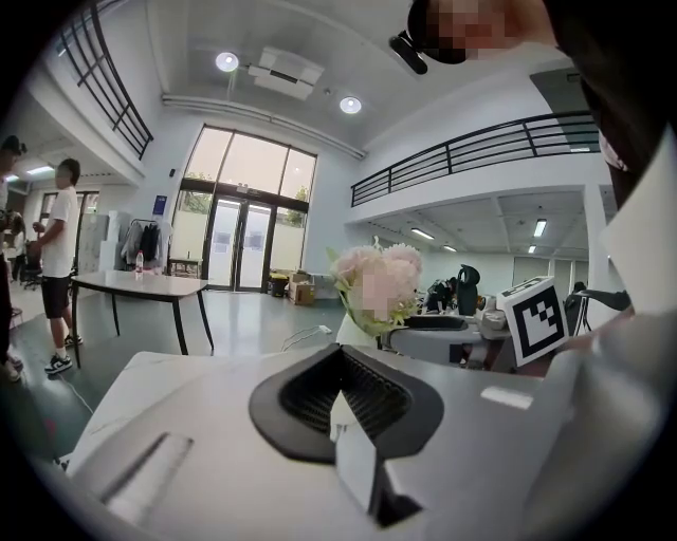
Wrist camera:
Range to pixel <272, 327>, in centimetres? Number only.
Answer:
225.5
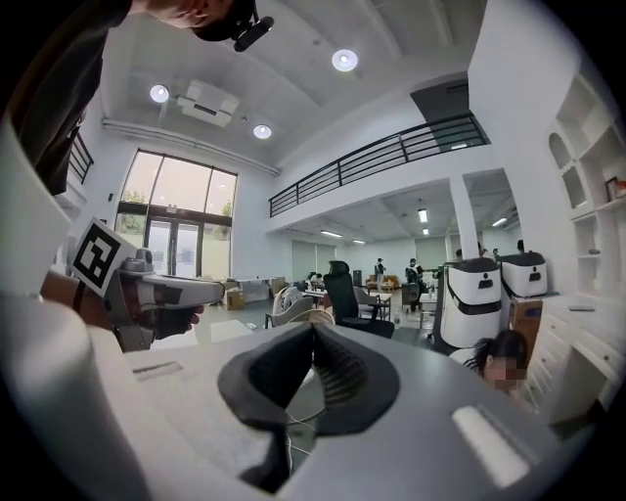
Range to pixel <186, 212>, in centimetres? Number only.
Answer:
353.9
